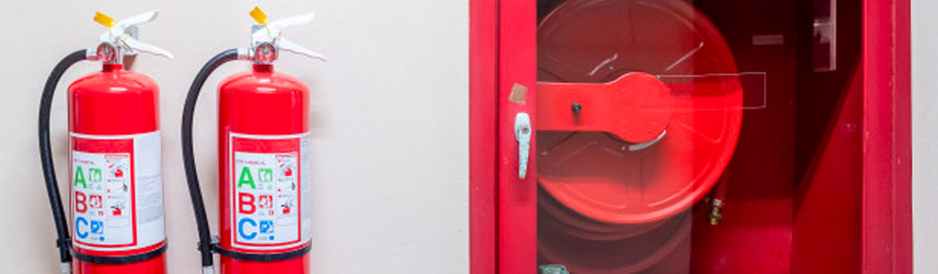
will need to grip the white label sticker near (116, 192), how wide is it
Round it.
about 0.2 m
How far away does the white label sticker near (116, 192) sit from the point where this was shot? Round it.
about 1.3 m
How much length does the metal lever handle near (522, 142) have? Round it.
about 0.1 m
